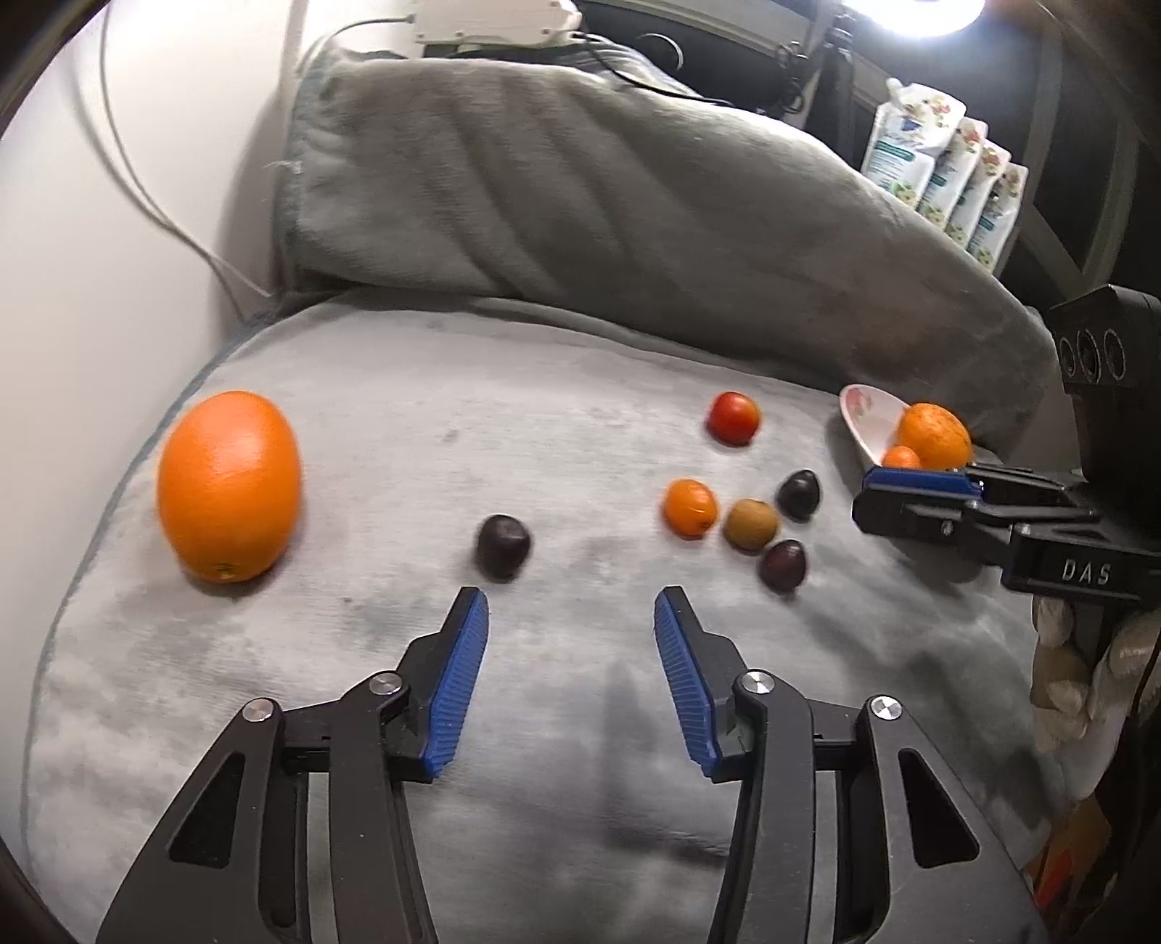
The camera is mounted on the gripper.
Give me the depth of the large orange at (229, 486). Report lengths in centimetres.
11.8 cm

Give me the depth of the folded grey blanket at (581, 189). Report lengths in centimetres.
24.4 cm

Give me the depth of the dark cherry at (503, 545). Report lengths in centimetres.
16.2 cm

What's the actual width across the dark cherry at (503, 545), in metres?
0.021 m

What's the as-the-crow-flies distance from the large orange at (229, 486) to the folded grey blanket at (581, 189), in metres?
0.259 m

